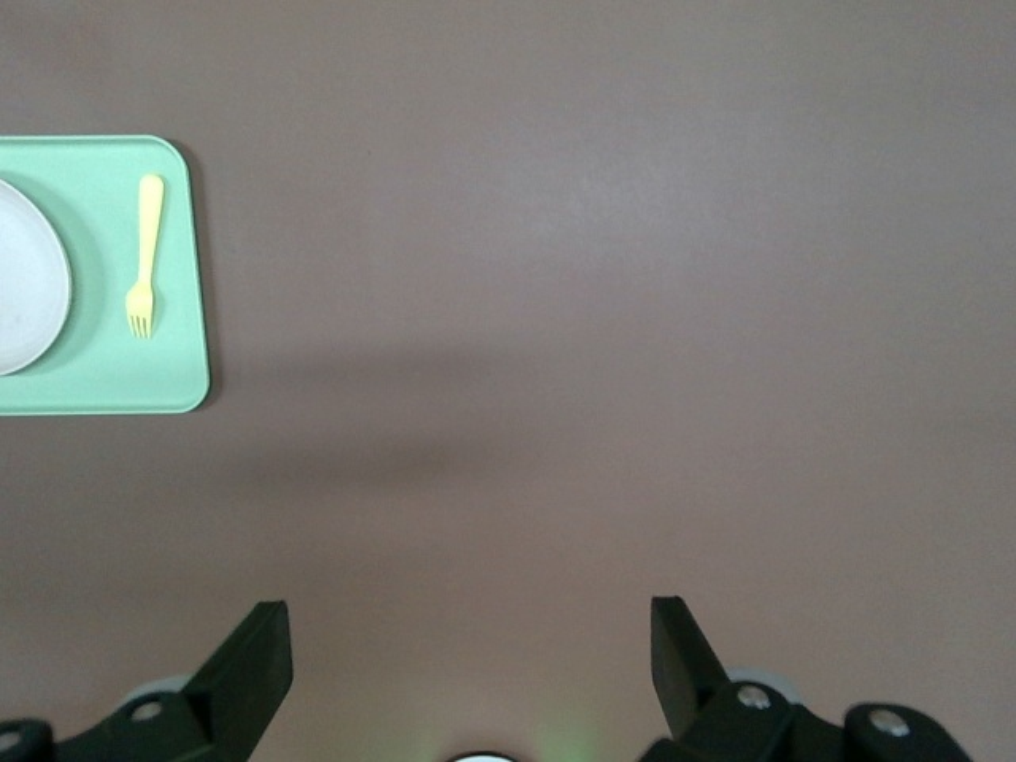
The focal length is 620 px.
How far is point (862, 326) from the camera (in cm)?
60.5
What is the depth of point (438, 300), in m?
0.60
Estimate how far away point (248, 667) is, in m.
0.12
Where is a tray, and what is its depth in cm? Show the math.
Position in the image: (97, 369)
Opposite edges: (104, 137), (104, 413)
Apparent span = 413 - 137 = 276 px
Actual span ~ 27.0 cm
Distance from the camera = focal length * actual span / apparent span = 620 * 27.0 / 276 = 60.7 cm
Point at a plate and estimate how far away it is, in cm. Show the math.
Position in the image: (34, 261)
Opposite edges: (35, 207), (35, 359)
Apparent span = 359 - 207 = 152 px
Actual span ~ 14.9 cm
Distance from the camera = focal length * actual span / apparent span = 620 * 14.9 / 152 = 60.8 cm
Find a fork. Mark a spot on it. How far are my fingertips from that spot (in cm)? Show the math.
Where the fingertips would meet: at (471, 607), depth ~ 16.4 cm
Fork: at (150, 191), depth ~ 57.7 cm
Ahead = object depth - fingertip depth = 57.7 - 16.4 = 41.3 cm
Right of the fingertips ~ -33.2 cm
Down from the fingertips ~ -24.2 cm
Straight-line distance = sqrt(ahead**2 + right**2 + down**2) = sqrt(41.3**2 + (-33.2)**2 + (-24.2)**2) = 58.3 cm
